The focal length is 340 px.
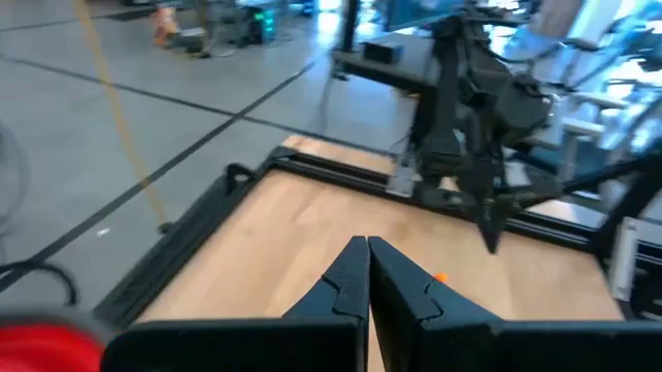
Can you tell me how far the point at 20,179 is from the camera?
1982mm

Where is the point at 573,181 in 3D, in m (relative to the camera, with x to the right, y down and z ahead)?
(0.450, -0.015, 0.622)

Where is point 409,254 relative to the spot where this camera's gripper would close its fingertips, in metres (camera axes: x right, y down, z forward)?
(0.131, 0.104, 0.520)

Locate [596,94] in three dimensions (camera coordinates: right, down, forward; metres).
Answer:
(1.460, -0.528, 1.841)

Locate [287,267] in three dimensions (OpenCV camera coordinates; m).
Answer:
(-0.080, 0.133, 0.575)

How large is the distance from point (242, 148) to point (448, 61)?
2.098 metres

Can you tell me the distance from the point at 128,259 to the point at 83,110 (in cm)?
189.4

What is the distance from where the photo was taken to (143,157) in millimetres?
2330

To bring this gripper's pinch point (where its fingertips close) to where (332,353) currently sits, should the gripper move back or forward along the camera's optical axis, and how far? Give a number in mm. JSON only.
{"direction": "back", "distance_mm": 74}

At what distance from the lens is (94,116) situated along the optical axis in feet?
8.864

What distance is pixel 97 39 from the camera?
4253mm

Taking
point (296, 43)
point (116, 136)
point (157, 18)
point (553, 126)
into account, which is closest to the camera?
point (553, 126)

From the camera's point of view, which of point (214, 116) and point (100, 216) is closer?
point (100, 216)

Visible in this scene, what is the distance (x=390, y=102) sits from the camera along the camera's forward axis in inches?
140.95

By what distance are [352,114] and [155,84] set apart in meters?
2.016

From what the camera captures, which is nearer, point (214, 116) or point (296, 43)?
point (214, 116)

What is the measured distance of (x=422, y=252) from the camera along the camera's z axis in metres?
0.638

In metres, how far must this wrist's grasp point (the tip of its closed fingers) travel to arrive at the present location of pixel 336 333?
0.075

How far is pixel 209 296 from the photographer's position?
0.511 meters

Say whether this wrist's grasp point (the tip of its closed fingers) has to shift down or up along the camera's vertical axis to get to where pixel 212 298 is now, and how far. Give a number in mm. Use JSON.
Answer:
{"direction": "down", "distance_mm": 147}

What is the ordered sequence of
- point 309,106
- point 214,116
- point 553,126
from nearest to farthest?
point 553,126 → point 214,116 → point 309,106

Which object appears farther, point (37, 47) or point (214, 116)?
point (37, 47)

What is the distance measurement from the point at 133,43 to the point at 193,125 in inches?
98.40

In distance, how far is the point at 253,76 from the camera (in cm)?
379.2

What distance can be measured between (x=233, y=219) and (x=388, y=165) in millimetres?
413

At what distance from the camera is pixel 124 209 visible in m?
1.874

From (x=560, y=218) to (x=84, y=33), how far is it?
5617 mm
